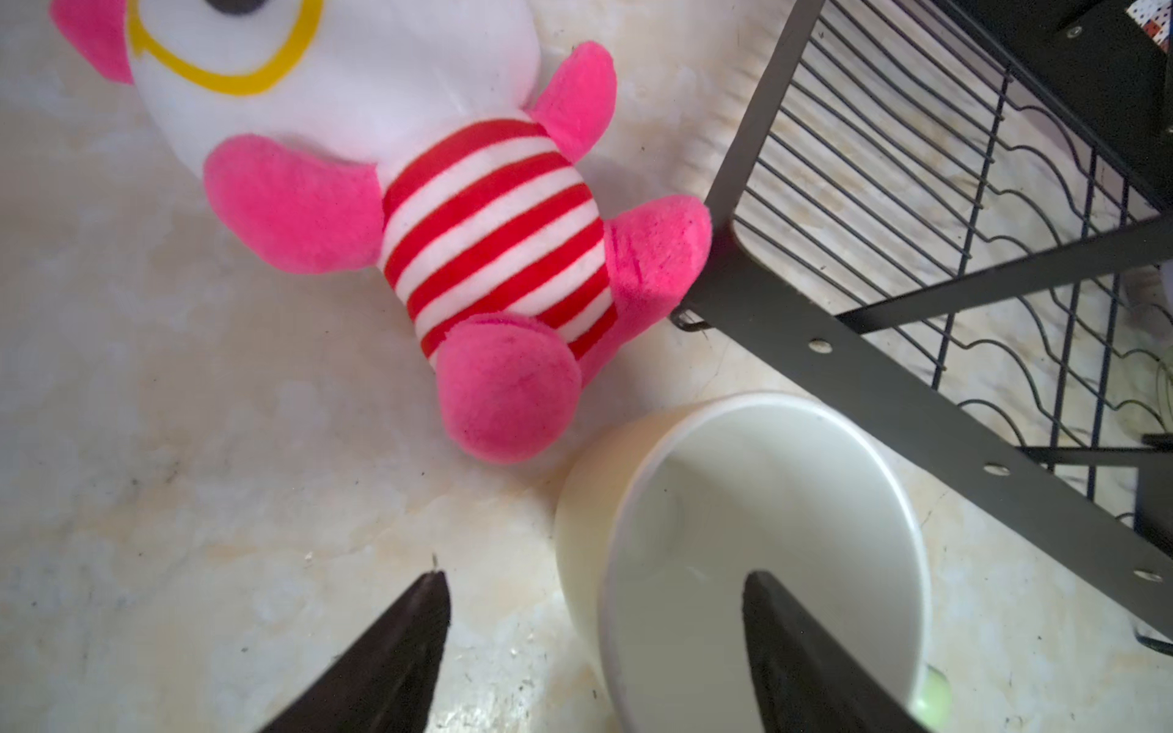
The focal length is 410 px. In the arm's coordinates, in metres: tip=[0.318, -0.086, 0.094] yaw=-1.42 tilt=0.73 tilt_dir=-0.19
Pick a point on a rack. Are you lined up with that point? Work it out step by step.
Rack: pixel (889, 405)
Going straight down, the gripper lands at: (593, 595)
Error right in the image ≈ 0.139 m
Error up in the image ≈ 0.048 m
Image right, in the arm's axes = (cos(yaw), sin(yaw)) = (cos(-1.42), sin(-1.42)) = (0.150, -0.989)
Image up, in the arm's axes = (-sin(yaw), cos(yaw)) = (0.989, 0.150)
Move = error right × image right + error up × image up = 0.139 × (0.150, -0.989) + 0.048 × (0.989, 0.150) = (0.068, -0.130) m
Target = tip + move = (0.318, -0.086) + (0.068, -0.130) = (0.386, -0.216) m
Length of the move = √(0.068² + (-0.130)²) = 0.147 m
Lined up (within 0.02 m)? 0.147 ≥ 0.02, so no
